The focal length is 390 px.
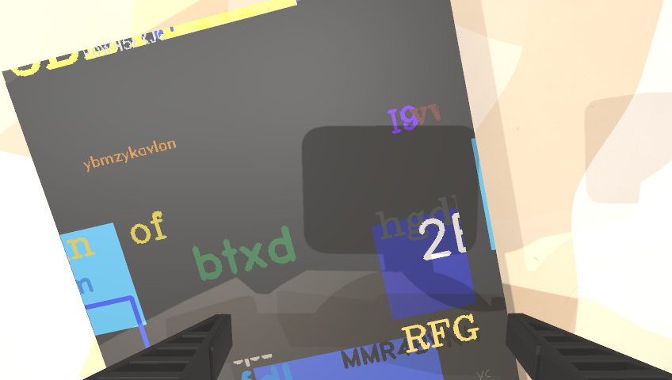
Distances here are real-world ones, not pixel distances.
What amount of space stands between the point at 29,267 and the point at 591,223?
25.3 centimetres

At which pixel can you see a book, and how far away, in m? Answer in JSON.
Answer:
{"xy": [277, 191], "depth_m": 0.138}

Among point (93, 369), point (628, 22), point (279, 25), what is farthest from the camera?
point (93, 369)

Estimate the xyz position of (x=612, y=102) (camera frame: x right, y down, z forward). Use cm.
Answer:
(11.4, -3.6, 16.3)

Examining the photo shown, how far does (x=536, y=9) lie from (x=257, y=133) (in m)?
0.12

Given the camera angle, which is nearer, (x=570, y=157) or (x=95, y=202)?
(x=95, y=202)

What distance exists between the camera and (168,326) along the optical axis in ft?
0.48

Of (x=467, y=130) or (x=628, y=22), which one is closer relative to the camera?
(x=467, y=130)

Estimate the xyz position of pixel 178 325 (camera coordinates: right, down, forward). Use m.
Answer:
(-0.059, 0.051, 0.147)

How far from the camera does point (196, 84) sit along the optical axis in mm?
133

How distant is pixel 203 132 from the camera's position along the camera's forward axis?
0.14 meters

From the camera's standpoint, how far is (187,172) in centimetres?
13.7

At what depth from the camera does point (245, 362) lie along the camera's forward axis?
148 mm

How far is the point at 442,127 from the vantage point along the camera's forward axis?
0.13 metres

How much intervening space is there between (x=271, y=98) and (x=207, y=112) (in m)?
0.02

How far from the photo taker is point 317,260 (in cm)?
14.1

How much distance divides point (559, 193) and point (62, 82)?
0.20m

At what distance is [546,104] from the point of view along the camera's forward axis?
16.3 centimetres
